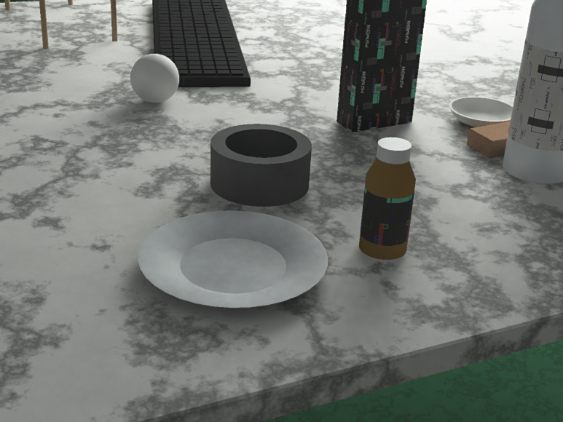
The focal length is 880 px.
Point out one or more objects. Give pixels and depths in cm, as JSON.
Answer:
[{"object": "bowl", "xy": [481, 110], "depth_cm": 115.8}, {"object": "keyboard", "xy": [199, 41], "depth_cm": 133.2}, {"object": "ball", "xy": [154, 78], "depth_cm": 110.2}]

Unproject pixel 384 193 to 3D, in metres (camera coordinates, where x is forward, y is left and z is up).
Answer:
(0.784, -0.092, 0.016)

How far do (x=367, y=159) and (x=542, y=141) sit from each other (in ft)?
0.64

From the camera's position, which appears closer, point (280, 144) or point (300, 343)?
point (300, 343)

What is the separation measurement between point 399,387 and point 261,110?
3.174ft

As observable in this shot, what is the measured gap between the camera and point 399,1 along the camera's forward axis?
1032 millimetres

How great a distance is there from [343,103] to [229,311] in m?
0.44

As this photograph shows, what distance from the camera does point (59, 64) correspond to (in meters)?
1.26

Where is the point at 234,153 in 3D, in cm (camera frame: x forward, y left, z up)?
(89.5, 4.8, 5.9)

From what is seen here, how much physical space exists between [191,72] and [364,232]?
19.17 inches

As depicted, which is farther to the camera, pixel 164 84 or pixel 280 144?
pixel 164 84

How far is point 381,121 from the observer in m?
1.10

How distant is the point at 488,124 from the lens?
3.584 feet

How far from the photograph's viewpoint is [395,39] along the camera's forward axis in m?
1.05

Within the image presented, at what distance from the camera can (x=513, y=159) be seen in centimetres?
98.7

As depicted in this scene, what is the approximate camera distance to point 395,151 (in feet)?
2.53

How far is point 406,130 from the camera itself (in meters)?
1.10

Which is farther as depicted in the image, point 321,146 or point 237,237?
point 321,146
